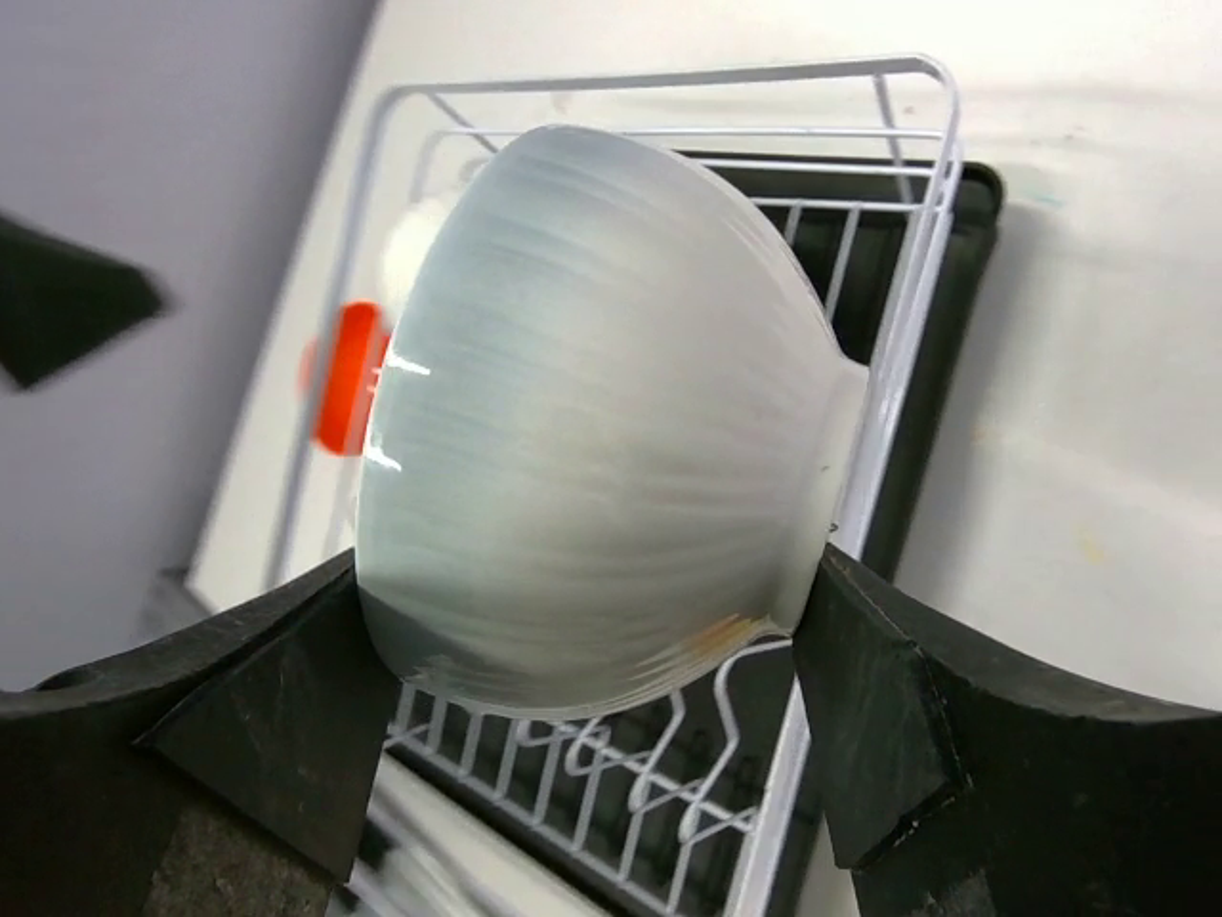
breadth of the bowl ... 0.073 meters
the bowl range from camera ... 0.104 meters
the rack z-depth ... 0.280 meters
